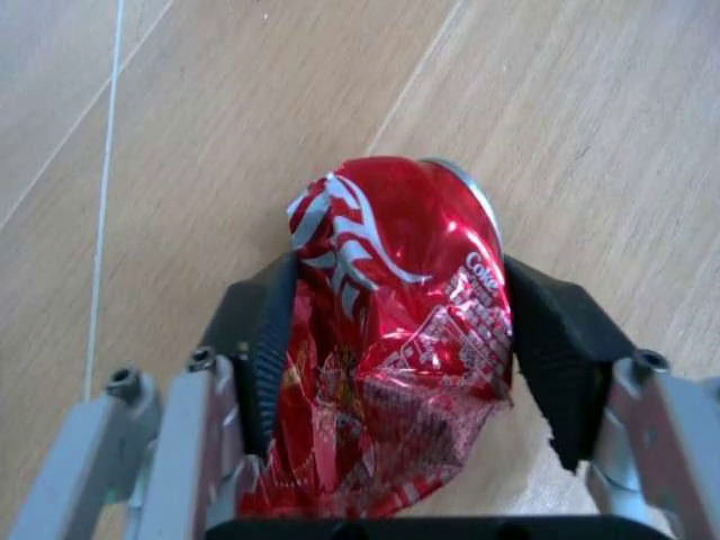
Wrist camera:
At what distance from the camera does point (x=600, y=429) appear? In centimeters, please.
Roughly 8.0 cm.
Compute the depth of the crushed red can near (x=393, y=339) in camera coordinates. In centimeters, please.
Depth: 9.5 cm.
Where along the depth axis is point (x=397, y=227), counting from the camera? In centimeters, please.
It's roughly 10.6 cm from the lens.
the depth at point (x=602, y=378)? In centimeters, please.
Close to 7.8 cm.
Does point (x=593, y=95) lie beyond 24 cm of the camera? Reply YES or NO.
NO
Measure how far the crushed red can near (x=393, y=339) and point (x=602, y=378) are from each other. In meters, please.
About 0.047 m, straight-line.
